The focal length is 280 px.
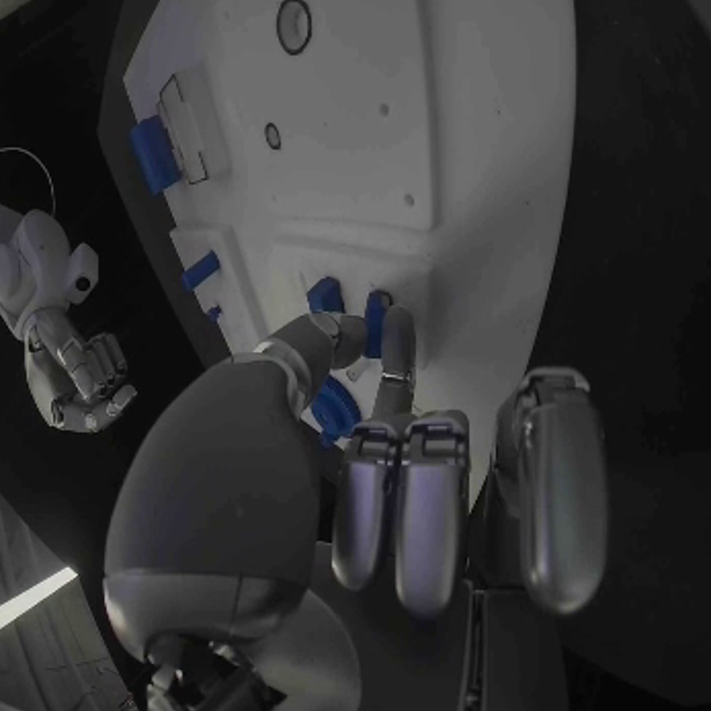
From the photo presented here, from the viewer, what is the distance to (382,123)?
0.099 metres

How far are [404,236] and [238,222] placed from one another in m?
0.151

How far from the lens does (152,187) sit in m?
0.209

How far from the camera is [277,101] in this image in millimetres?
118

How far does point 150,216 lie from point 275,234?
14.06 inches

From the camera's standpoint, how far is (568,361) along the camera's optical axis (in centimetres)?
10.9

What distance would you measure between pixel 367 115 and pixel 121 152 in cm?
49.6

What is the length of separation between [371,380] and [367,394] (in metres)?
0.017

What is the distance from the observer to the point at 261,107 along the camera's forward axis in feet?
0.411

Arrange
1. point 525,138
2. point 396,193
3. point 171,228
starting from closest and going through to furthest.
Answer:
point 525,138
point 396,193
point 171,228

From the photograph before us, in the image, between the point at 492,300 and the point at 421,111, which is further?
the point at 492,300

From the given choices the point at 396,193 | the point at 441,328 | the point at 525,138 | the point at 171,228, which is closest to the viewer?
the point at 525,138

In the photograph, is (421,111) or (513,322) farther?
(513,322)

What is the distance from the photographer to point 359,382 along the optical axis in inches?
8.83

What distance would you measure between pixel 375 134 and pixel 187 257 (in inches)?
11.22

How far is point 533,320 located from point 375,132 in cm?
9.3

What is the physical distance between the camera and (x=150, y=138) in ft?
0.603

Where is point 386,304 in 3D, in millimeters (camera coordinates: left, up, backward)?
(-16, 22, -146)

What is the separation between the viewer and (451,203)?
110 millimetres

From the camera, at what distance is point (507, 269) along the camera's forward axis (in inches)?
4.28

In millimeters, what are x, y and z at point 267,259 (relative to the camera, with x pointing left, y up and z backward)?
(71, 64, -215)

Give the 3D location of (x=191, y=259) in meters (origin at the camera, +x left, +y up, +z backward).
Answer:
(0.191, 0.095, -0.286)

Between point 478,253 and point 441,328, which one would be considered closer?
point 478,253
